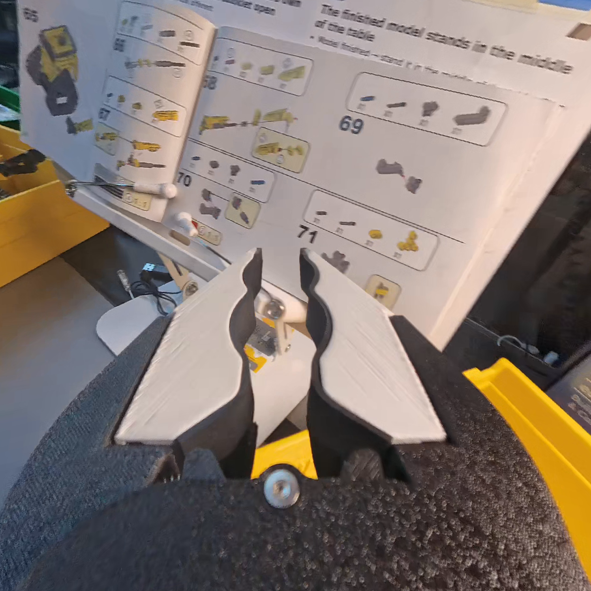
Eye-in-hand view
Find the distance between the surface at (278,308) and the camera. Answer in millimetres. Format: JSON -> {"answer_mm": 181}
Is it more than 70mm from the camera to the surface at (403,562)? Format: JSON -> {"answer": false}
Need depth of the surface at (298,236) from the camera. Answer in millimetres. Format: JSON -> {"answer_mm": 180}
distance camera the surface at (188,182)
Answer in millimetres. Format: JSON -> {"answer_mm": 205}
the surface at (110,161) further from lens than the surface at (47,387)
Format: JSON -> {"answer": false}
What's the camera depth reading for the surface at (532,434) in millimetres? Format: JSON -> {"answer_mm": 263}
